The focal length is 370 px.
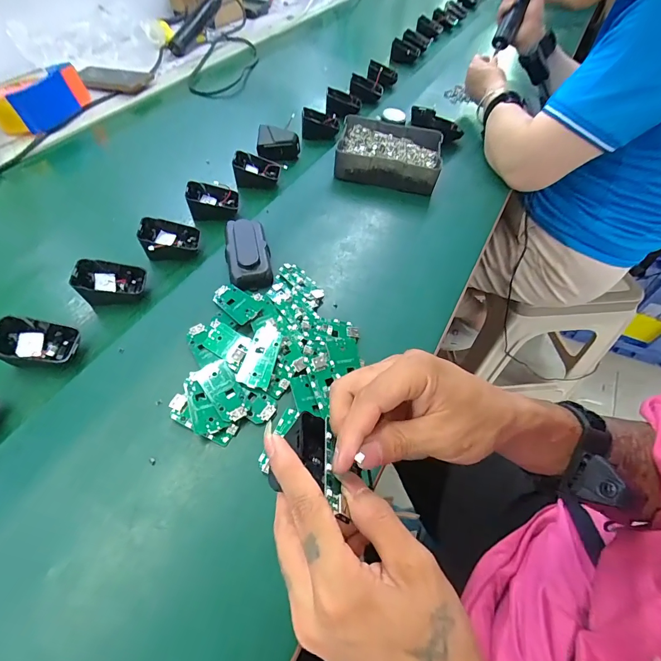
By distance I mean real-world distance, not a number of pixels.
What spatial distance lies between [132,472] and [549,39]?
0.994 meters

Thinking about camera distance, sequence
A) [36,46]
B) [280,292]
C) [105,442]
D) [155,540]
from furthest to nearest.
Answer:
[36,46] > [280,292] > [105,442] > [155,540]

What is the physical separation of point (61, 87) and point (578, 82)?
2.690 feet

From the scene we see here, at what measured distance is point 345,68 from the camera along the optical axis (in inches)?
34.23

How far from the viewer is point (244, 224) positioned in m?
0.464

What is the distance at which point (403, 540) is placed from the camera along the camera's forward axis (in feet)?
0.618

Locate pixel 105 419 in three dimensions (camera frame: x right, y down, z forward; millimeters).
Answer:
(-204, 81, 330)

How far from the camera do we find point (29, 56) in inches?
29.07

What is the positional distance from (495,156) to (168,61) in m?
0.746

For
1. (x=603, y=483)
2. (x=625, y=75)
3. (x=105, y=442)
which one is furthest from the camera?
(x=625, y=75)

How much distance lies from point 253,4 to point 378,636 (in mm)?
1649

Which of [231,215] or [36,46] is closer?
[231,215]

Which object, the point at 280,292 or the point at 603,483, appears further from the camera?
the point at 280,292

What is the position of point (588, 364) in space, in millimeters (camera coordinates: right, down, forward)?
(678, 90, 960)

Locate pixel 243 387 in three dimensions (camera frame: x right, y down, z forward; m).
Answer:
(-0.084, 0.055, 0.354)

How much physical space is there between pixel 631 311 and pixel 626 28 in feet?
1.856

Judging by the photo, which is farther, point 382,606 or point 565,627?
point 565,627

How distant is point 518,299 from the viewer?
77.3cm

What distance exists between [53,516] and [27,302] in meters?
0.446

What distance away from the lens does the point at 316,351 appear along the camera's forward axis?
0.378 m

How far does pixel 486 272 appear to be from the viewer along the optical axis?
2.489ft

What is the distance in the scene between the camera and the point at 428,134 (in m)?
0.599

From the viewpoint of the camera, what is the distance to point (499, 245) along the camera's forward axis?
0.714 metres
